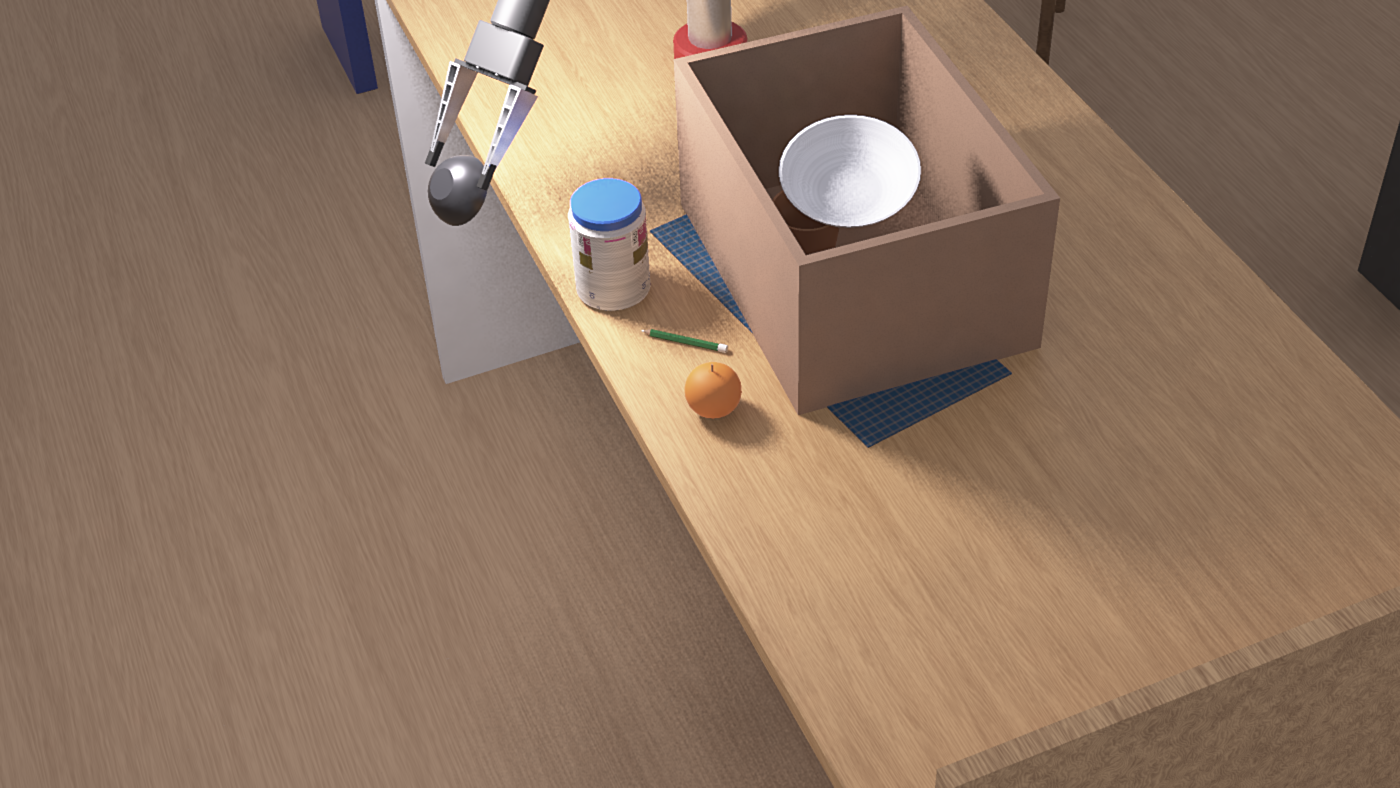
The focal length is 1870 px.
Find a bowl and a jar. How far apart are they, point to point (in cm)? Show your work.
Bowl: at (456, 190), depth ≈ 218.2 cm
Jar: at (609, 244), depth ≈ 214.7 cm
Offset in the image plane ≈ 19.1 cm
Depth offset = 218.2 − 214.7 = 3.5 cm
Straight-line distance = √(offset in the image plane² + depth offset²) = √(19.1² + 3.5²) = 19.4 cm
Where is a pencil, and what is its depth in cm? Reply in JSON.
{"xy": [686, 340], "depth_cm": 217.5}
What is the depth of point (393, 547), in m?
3.068
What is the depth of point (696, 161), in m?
2.232
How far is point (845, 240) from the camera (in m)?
2.300
